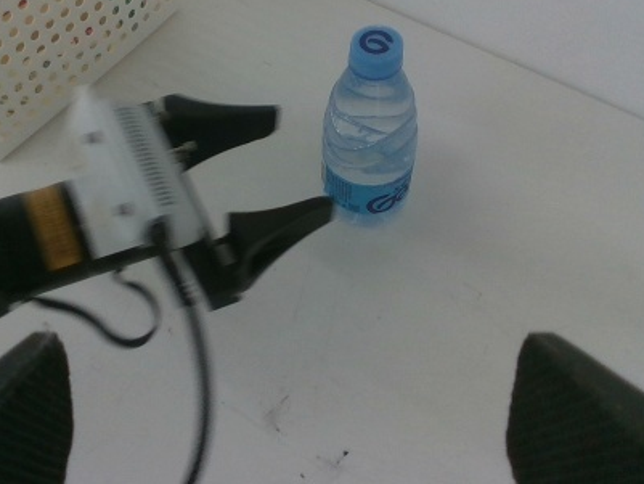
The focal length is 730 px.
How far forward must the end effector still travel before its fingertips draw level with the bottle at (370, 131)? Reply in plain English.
The approach depth from the fingertips to the bottle at (370, 131) is about 35.8 centimeters.

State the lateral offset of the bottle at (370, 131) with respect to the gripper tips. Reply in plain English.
Measured left/right from the fingertips, the bottle at (370, 131) sits 7.0 centimeters right.

